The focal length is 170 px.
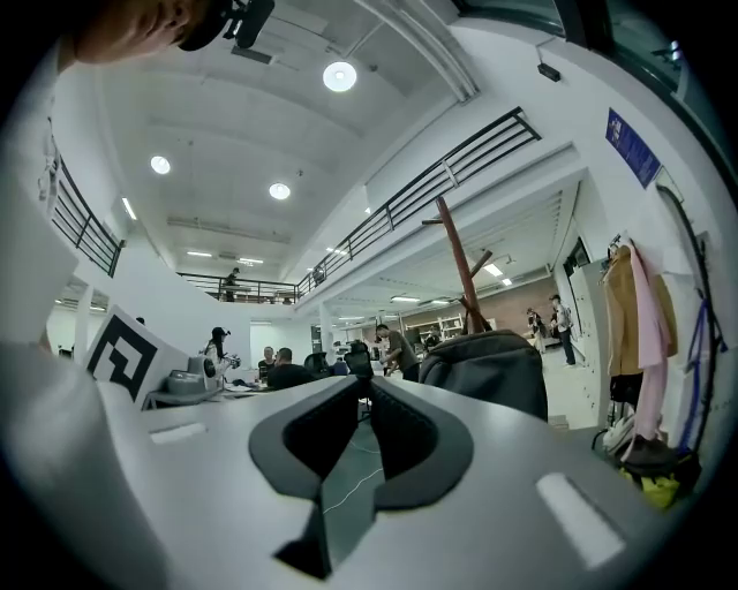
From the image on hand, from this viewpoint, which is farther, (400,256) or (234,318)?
(234,318)

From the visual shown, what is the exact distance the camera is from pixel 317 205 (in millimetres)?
5559

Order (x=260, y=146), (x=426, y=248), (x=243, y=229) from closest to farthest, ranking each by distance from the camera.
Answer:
(x=426, y=248) < (x=260, y=146) < (x=243, y=229)

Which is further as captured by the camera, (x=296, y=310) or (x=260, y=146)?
(x=296, y=310)

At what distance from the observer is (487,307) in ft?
18.21

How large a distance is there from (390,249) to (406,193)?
1135 millimetres

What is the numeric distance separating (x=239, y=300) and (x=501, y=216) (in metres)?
7.86

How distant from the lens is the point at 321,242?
651.7 centimetres

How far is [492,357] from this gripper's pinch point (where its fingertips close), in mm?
357

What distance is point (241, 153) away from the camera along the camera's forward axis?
343.8 centimetres

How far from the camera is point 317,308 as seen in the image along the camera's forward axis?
17.565 ft

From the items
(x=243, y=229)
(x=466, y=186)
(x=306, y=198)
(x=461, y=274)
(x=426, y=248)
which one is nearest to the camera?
(x=461, y=274)

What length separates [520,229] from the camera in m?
2.39

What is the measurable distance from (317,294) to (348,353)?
2686 millimetres

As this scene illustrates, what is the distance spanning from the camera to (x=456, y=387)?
333 mm

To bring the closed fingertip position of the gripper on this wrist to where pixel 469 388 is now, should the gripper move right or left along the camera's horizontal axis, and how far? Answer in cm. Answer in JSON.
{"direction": "right", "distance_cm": 23.0}

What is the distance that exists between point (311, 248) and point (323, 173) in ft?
10.01

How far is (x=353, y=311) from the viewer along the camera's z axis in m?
5.78

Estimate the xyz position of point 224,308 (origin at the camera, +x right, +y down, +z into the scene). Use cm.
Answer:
(-378.4, 45.0, 389.8)

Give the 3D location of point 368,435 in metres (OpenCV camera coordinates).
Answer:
(0.032, 1.941, 1.962)

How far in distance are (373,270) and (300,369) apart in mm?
2019

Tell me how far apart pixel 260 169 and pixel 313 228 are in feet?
8.41

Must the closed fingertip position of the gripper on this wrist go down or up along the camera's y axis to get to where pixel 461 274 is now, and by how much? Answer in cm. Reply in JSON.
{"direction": "up", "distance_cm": 10.4}

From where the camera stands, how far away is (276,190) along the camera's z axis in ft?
12.46

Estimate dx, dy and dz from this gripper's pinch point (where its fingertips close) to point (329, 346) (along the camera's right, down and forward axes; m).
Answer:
(-0.972, 1.407, 4.357)

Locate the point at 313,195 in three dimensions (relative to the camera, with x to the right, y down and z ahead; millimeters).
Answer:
(-1746, -3178, 5201)

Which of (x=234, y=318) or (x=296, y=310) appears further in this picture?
(x=296, y=310)
